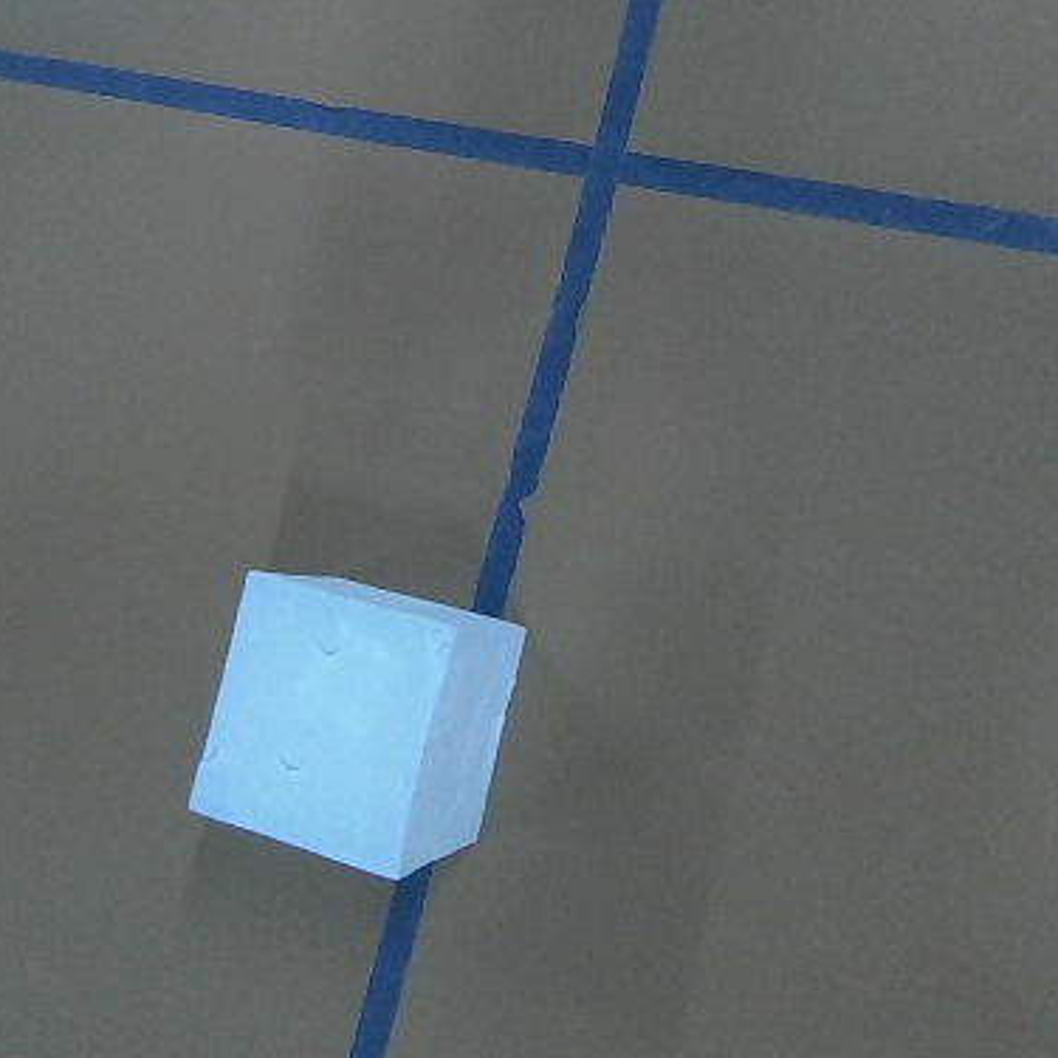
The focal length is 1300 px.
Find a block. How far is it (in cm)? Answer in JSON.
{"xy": [351, 749], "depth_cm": 31.7}
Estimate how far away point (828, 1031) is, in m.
0.330
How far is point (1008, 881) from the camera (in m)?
0.323
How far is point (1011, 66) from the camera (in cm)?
35.3
